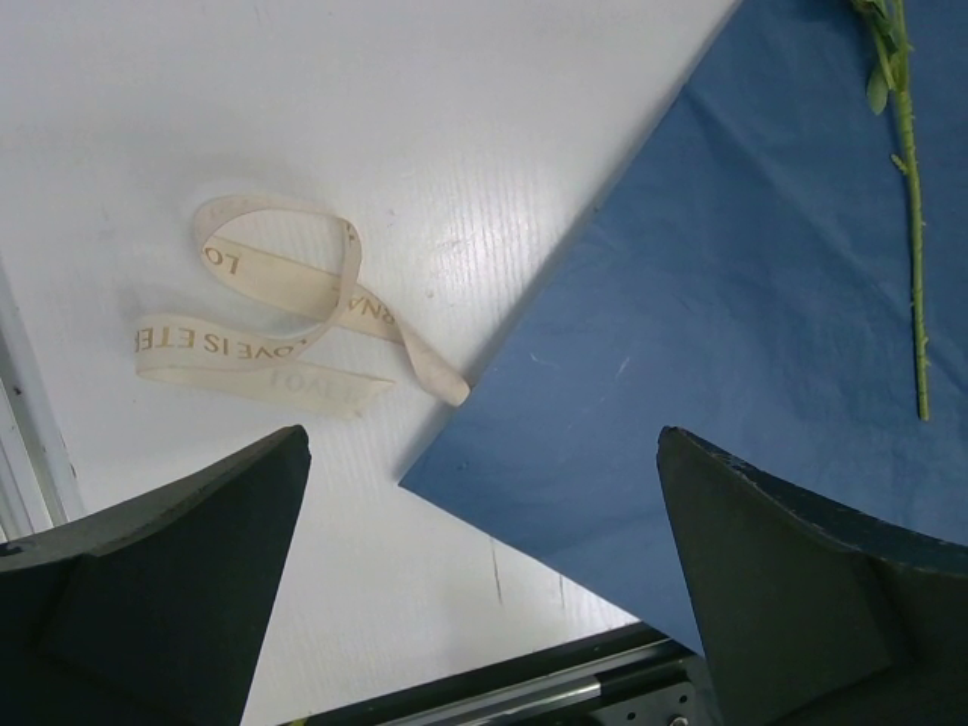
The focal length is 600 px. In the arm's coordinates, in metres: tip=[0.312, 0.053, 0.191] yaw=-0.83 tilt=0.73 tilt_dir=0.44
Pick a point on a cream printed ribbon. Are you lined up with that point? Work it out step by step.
Cream printed ribbon: pixel (189, 351)
Where the gripper would land if it went straight down: (405, 348)
Error right in the picture ≈ -0.097 m
Error up in the picture ≈ 0.005 m
Picture right, in the arm's axes = (cos(yaw), sin(yaw)) = (cos(-0.83), sin(-0.83)) = (0.675, -0.738)
Picture up, in the arm's axes = (-sin(yaw), cos(yaw)) = (0.738, 0.675)
Move = error right × picture right + error up × picture up = -0.097 × (0.675, -0.738) + 0.005 × (0.738, 0.675) = (-0.062, 0.075) m
Target = tip + move = (0.312, 0.053) + (-0.062, 0.075) = (0.250, 0.128) m
Distance to move = √((-0.062)² + 0.075²) = 0.097 m
Lined up (within 0.02 m)? 0.097 ≥ 0.02, so no
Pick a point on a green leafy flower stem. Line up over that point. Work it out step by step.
Green leafy flower stem: pixel (888, 79)
Where the gripper would land if it went straight down: (405, 348)
Error right in the picture ≈ 0.282 m
Error up in the picture ≈ 0.145 m
Picture right, in the arm's axes = (cos(yaw), sin(yaw)) = (cos(-0.83), sin(-0.83)) = (0.675, -0.738)
Picture up, in the arm's axes = (-sin(yaw), cos(yaw)) = (0.738, 0.675)
Move = error right × picture right + error up × picture up = 0.282 × (0.675, -0.738) + 0.145 × (0.738, 0.675) = (0.297, -0.110) m
Target = tip + move = (0.312, 0.053) + (0.297, -0.110) = (0.609, -0.057) m
Distance to move = √(0.297² + (-0.110)²) = 0.317 m
Already lined up (within 0.02 m)? 0.317 ≥ 0.02, so no
